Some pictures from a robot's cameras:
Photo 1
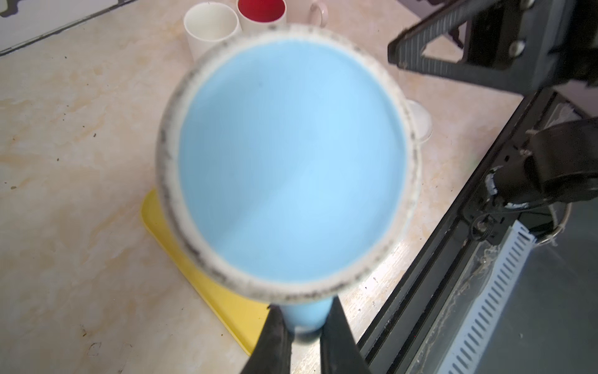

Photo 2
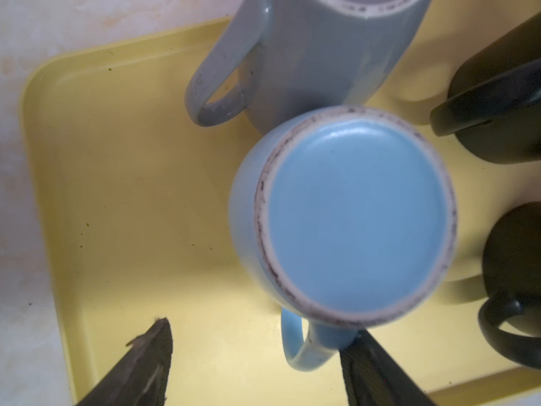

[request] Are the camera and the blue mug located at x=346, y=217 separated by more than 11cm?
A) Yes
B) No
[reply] B
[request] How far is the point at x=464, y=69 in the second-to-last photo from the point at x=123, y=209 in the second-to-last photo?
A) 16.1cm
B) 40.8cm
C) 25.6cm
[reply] B
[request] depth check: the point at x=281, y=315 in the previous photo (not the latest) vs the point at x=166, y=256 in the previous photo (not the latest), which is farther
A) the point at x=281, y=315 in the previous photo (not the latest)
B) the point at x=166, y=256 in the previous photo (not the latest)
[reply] B
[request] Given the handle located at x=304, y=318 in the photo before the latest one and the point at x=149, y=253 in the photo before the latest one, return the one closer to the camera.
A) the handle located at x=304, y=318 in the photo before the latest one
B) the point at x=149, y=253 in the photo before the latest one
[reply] A
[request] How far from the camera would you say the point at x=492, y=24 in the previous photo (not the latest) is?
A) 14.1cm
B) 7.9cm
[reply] A
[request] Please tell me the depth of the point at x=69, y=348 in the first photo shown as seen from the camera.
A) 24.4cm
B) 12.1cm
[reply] A
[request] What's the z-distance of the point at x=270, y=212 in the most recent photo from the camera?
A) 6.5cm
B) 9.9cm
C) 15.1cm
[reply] A
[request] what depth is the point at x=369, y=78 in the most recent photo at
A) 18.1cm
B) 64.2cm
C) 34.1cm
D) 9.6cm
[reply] D
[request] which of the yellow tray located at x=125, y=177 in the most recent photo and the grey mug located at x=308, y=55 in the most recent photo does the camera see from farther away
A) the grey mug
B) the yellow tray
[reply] B
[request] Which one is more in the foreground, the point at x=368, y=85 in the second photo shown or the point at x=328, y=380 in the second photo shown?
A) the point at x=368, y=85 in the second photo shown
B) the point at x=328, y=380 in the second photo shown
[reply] A
